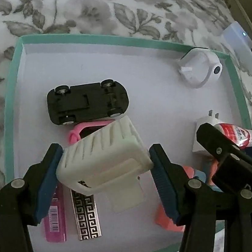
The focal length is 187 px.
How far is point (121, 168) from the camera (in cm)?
10.0
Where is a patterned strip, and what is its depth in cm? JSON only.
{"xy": [85, 214], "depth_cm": 13.9}
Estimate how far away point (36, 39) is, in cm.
17.9
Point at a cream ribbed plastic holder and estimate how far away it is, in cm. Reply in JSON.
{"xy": [105, 159], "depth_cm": 9.2}
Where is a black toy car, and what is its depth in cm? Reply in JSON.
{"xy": [87, 103], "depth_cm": 16.4}
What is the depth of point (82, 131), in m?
0.160
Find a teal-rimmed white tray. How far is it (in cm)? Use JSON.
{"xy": [10, 104], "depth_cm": 15.0}
